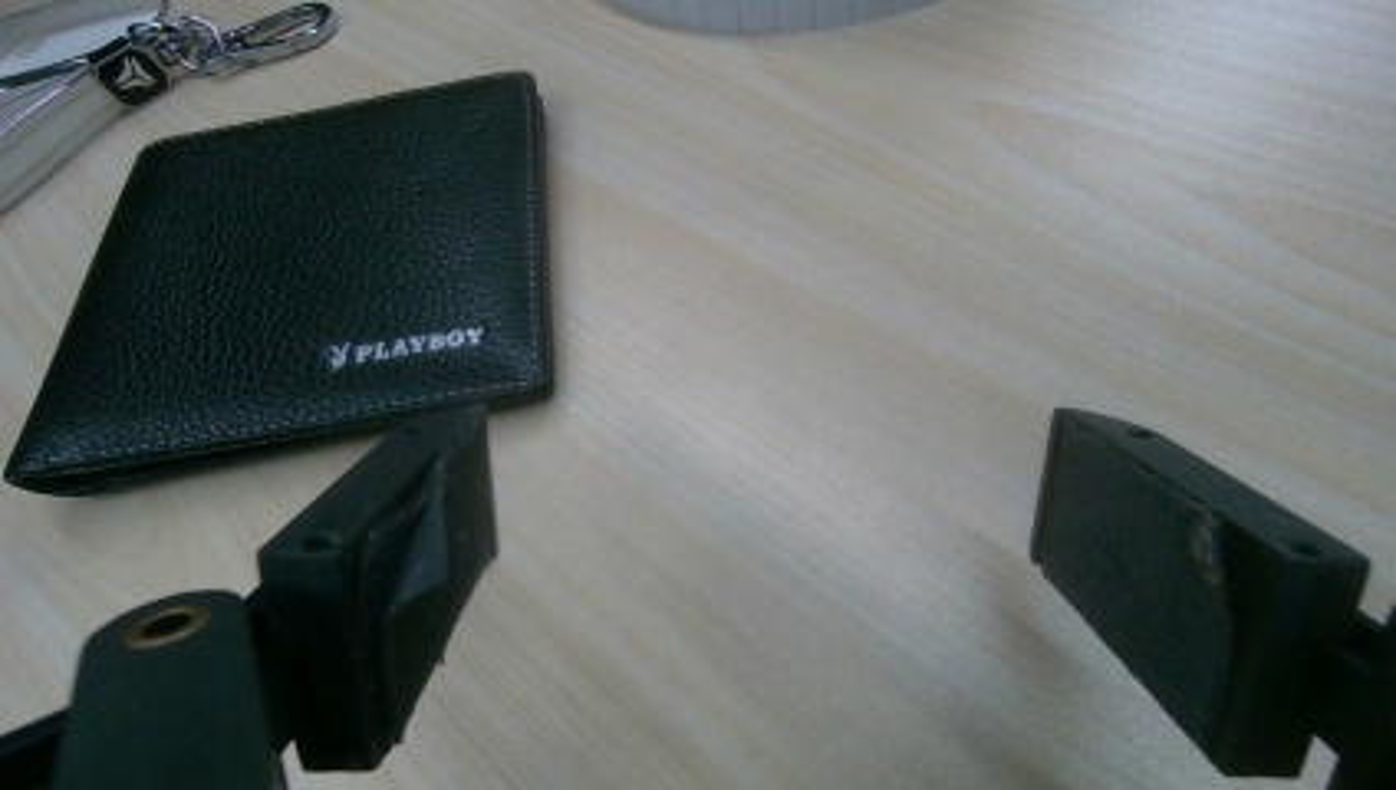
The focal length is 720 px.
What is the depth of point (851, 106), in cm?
17.8
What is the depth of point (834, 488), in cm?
13.0
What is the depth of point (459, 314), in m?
0.150
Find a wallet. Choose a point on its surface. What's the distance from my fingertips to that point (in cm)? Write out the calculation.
Where the fingertips would meet: pixel (753, 436), depth ≈ 11.2 cm
Wallet: pixel (311, 301), depth ≈ 15.7 cm
Forward = object depth - fingertip depth = 15.7 - 11.2 = 4.5 cm
Right of the fingertips ≈ -9.4 cm
Down from the fingertips ≈ -2.7 cm
Straight-line distance = √(forward² + right² + down²) = √(4.5² + (-9.4)² + (-2.7)²) = 10.8 cm
